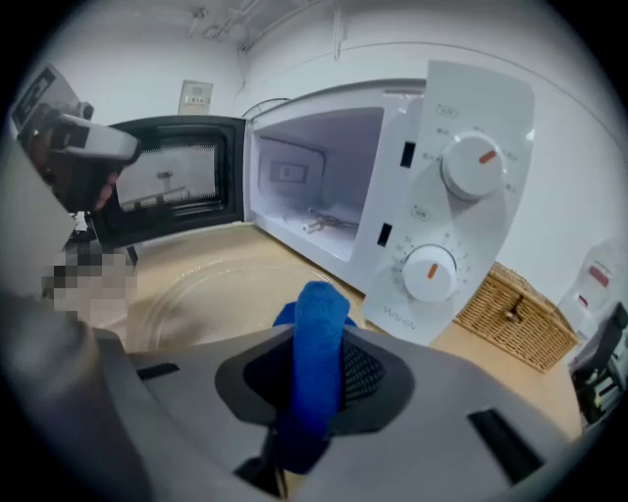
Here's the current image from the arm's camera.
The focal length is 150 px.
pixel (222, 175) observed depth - 27 cm
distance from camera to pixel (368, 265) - 17 cm
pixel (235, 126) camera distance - 23 cm
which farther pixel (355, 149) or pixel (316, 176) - pixel (316, 176)
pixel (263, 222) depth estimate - 31 cm
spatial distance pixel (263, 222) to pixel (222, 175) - 14 cm
